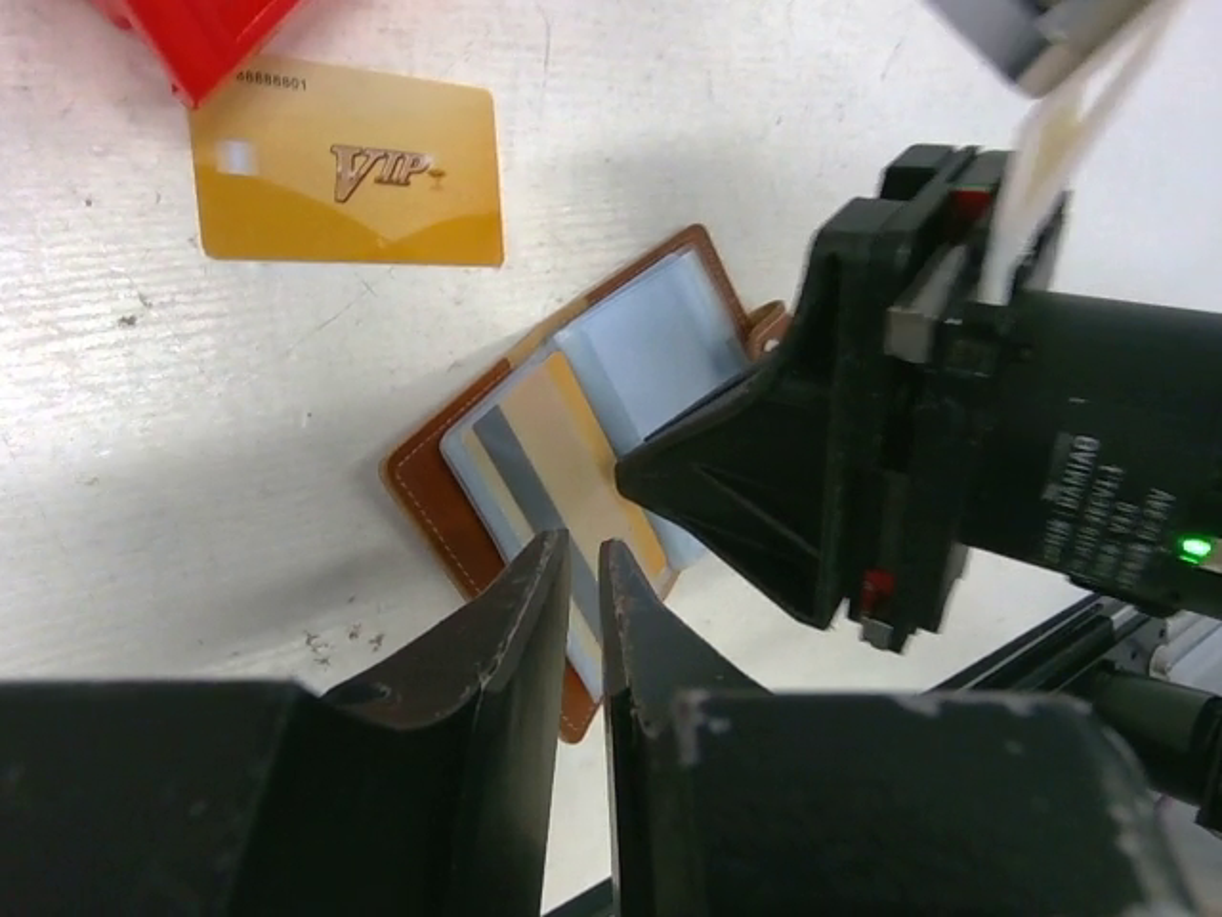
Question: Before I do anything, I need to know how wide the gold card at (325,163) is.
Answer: 5.4 cm

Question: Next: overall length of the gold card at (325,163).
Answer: 8.5 cm

